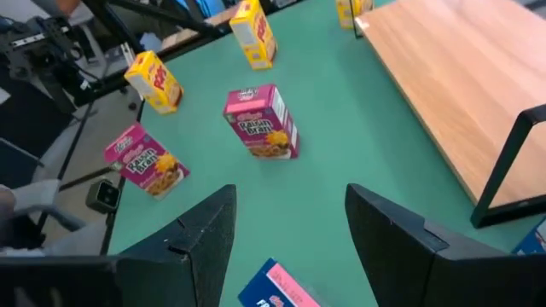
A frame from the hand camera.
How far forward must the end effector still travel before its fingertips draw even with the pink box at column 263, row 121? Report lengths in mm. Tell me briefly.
Looks like 262mm.
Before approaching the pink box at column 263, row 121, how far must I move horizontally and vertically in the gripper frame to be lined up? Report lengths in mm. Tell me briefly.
Move 26mm to the left and 32mm down.
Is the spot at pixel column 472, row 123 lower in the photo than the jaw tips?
No.
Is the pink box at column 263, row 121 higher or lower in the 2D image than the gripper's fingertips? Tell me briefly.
The pink box at column 263, row 121 is higher in the 2D image.
